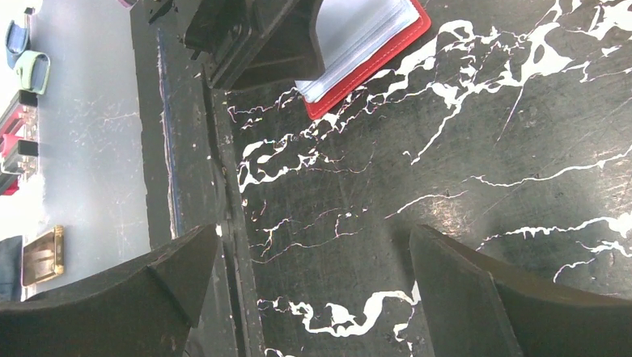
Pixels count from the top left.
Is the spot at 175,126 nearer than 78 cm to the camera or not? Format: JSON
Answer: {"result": true}
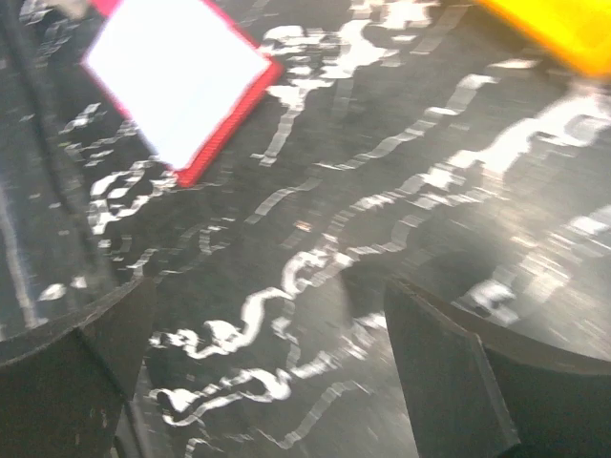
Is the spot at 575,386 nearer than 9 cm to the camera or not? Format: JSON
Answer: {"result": true}
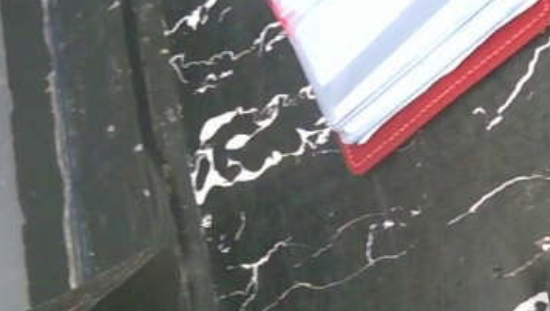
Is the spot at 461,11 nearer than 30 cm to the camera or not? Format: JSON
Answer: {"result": true}
